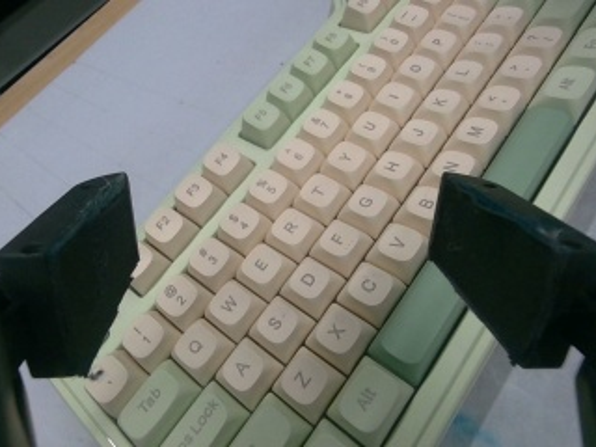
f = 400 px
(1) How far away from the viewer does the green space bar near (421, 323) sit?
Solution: Maybe 0.131 metres.
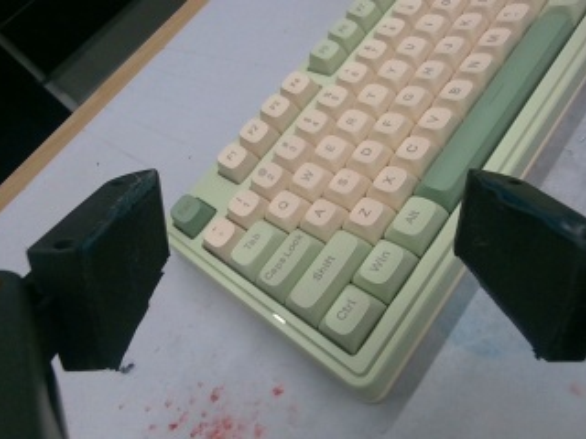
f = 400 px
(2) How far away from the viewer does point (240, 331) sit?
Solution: Maybe 0.198 metres.
